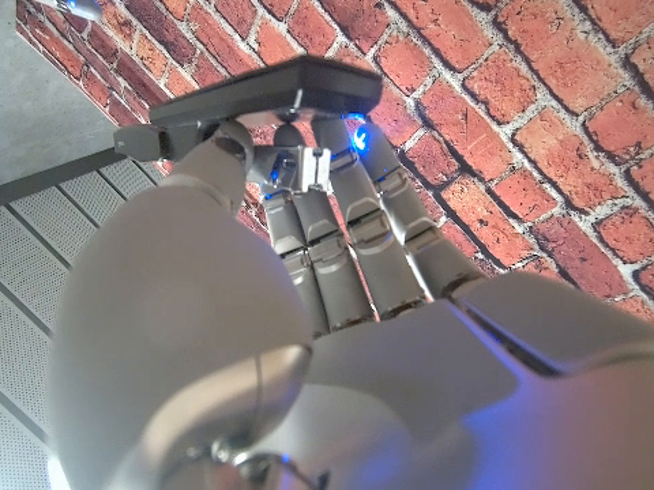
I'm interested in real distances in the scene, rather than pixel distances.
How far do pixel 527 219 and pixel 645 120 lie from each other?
0.575 feet

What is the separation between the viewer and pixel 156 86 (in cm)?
68.7

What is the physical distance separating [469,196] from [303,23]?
405mm

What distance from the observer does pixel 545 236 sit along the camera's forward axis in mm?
570

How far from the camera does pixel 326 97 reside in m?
0.106

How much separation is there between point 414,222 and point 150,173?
1808 mm

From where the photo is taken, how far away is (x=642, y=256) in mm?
539

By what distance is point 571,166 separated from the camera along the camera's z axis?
51.4cm

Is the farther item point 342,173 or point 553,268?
point 553,268

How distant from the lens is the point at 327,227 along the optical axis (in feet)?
0.448

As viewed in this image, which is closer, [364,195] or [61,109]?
[364,195]

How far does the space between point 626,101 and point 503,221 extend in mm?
204

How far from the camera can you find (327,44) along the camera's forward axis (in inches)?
21.10

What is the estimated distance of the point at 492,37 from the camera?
47.0 centimetres

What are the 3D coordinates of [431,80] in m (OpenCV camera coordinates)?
(0.164, -0.242, 0.516)

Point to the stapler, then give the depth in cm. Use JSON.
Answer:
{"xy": [262, 105], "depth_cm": 11.0}

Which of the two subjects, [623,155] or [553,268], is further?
[553,268]

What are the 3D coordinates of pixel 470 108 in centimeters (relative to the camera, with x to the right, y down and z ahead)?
(22.6, -20.0, 51.7)
